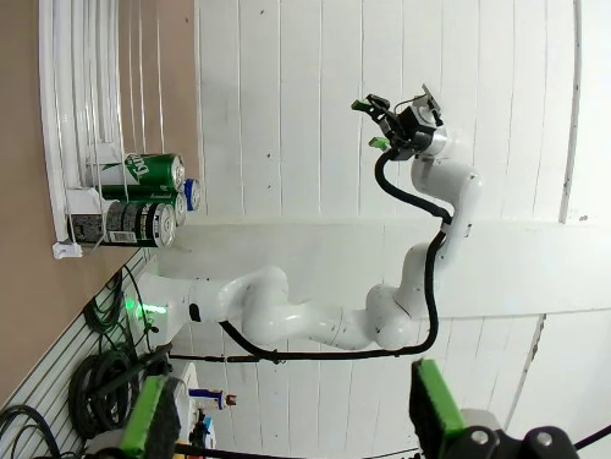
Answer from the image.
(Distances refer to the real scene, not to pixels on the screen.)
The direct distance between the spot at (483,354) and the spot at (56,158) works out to 8.6 feet.
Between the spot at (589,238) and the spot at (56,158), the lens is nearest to the spot at (56,158).
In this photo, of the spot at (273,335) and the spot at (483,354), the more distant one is the spot at (483,354).
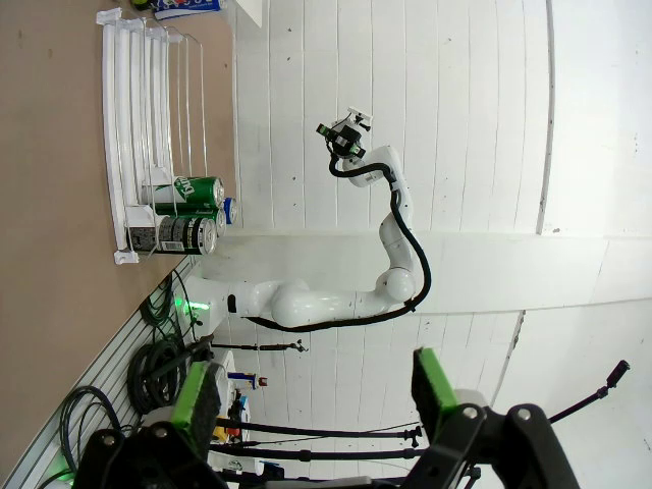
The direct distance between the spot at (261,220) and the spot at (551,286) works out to 6.9 feet.
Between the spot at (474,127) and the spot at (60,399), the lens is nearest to the spot at (60,399).
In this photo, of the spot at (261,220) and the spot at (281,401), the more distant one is the spot at (281,401).
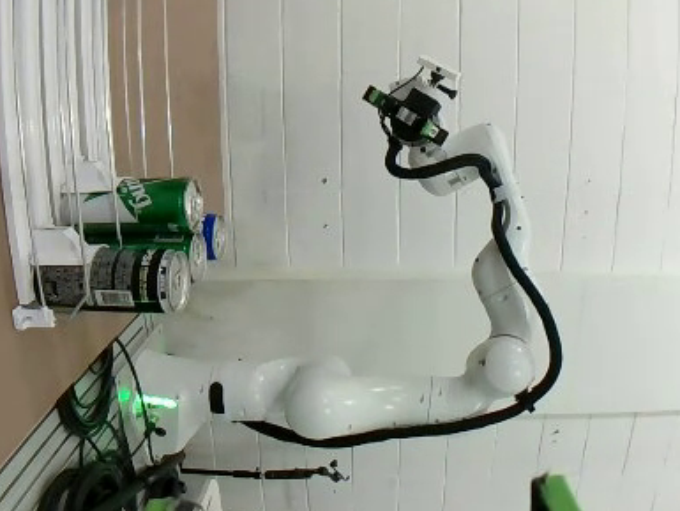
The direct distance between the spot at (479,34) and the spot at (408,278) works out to 2.8 feet.
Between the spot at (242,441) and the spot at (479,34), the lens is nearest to the spot at (479,34).
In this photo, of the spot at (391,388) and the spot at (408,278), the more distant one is the spot at (408,278).
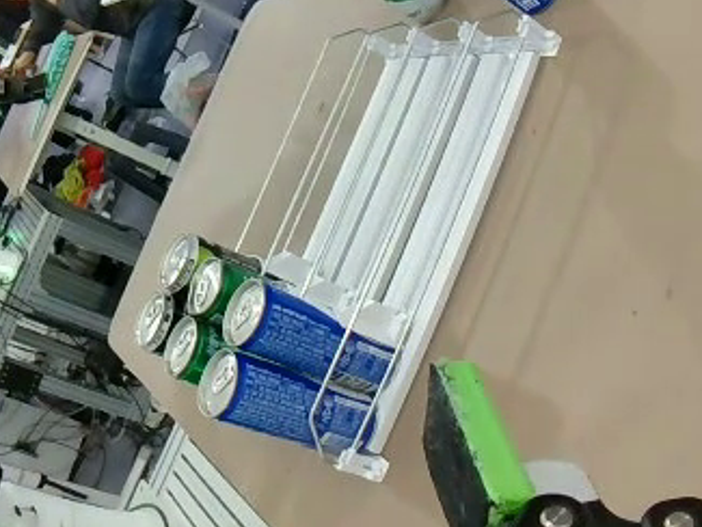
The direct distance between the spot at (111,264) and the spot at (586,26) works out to 8.3 feet.
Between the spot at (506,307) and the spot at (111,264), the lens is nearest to the spot at (506,307).
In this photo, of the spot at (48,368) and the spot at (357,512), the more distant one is the spot at (48,368).
